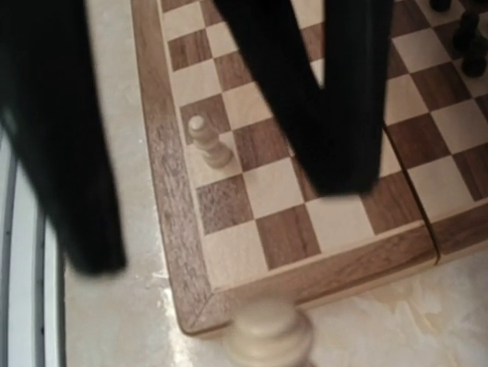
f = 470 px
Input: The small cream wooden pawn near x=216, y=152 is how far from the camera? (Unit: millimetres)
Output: Somewhere near 267 mm.
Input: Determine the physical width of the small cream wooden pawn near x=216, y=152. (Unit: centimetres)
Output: I'd put it at 1.4 cm.
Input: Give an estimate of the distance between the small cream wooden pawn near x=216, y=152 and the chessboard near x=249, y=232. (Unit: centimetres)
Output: They're about 4.9 cm apart.
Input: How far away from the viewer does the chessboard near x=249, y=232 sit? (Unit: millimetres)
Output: 259 mm or so.
